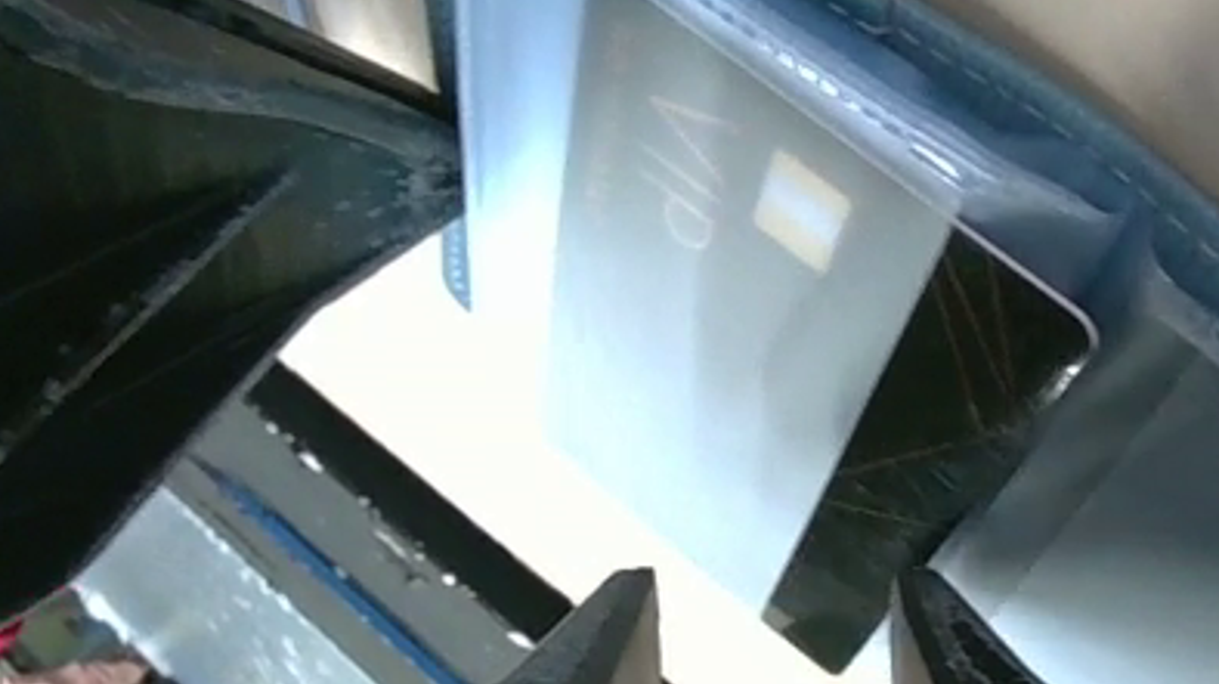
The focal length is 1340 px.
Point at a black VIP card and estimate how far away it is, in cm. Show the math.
Pixel: (812, 360)
Opposite edges: (560, 201), (973, 505)
Apparent span = √((973 − 560)² + (505 − 201)²) = 513 px
Real span ≈ 5.4 cm
Depth = focal length × real span / apparent span = 1340 × 5.4 / 513 = 14.1 cm
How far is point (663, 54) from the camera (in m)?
0.117
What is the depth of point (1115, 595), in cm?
13.2
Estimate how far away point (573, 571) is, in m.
0.259
